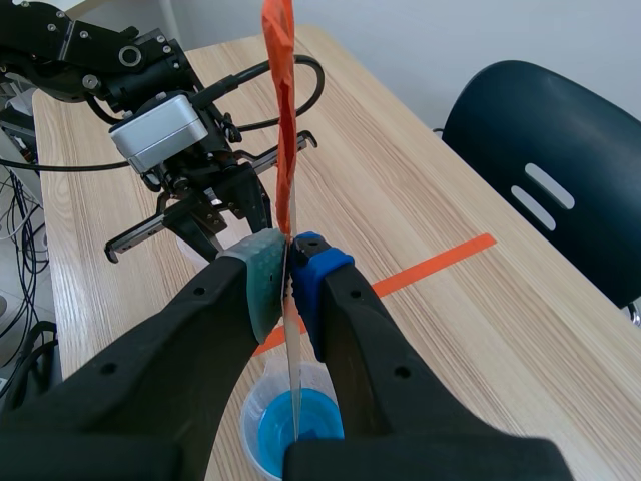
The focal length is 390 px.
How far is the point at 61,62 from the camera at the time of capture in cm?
27.7

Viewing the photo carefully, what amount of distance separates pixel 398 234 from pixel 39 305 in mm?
1035

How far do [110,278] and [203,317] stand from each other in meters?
0.476

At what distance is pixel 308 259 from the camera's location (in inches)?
4.15

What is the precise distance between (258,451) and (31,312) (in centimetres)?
100.9

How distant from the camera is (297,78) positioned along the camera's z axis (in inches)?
29.43

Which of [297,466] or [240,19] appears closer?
[297,466]

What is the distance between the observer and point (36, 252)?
114.1 centimetres

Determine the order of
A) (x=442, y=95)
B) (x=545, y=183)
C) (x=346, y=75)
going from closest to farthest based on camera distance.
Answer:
(x=545, y=183), (x=346, y=75), (x=442, y=95)

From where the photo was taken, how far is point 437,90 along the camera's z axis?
1.019 m

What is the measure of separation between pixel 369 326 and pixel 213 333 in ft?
0.112

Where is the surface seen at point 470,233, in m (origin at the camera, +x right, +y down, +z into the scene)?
(0.194, -0.006, 0.530)

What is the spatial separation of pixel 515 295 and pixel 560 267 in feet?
0.267

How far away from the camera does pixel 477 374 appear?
1.375ft

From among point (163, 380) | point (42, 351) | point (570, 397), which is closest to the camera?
point (163, 380)

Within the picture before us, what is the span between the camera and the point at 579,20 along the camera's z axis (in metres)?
0.767

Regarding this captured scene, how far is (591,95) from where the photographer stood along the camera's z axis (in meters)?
0.601

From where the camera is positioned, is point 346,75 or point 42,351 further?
point 346,75

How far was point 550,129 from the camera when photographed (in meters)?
0.643

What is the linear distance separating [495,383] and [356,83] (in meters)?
0.568

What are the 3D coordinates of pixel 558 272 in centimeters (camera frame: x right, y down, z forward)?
(29.5, 4.3, 49.6)

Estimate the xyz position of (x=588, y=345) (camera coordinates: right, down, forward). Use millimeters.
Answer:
(296, 121, 438)

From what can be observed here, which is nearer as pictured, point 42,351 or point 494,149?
point 42,351
